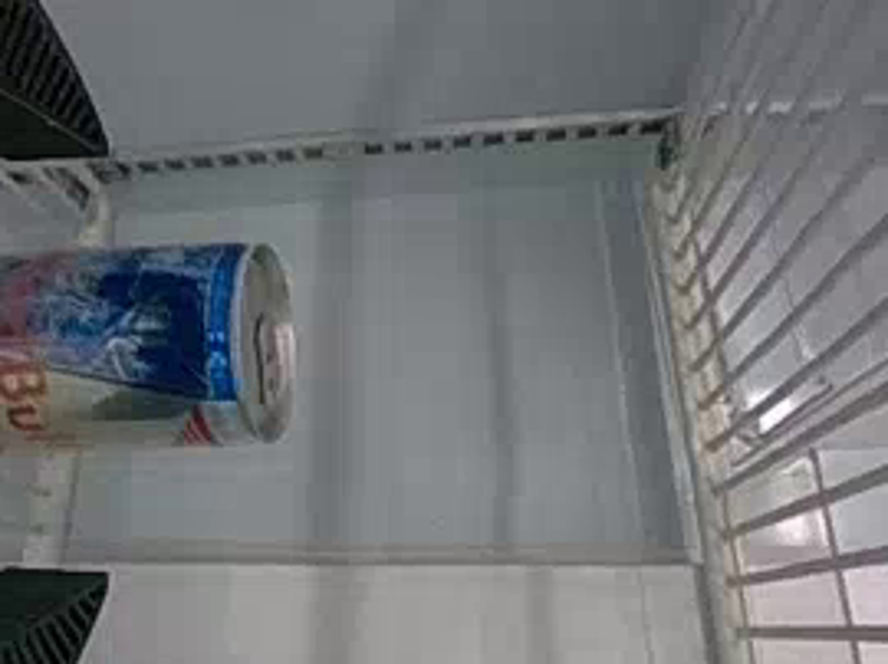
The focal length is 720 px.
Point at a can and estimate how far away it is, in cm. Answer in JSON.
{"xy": [97, 346], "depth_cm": 16.5}
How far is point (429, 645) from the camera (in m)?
0.278
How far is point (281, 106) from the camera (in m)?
0.318
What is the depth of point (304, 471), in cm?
32.9
